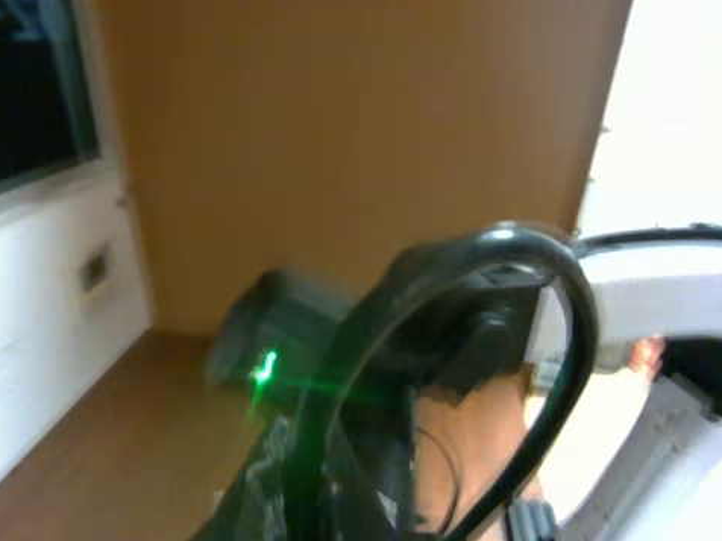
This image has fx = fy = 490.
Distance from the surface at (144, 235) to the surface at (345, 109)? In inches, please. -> Approx. 19.9 in
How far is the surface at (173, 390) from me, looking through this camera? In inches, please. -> Approx. 35.9 in
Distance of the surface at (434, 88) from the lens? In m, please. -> Approx. 0.808 m
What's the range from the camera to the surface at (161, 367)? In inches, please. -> Approx. 38.3 in
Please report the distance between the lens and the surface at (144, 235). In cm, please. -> Approx. 101.1 cm
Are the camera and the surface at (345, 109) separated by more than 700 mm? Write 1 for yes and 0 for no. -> 1
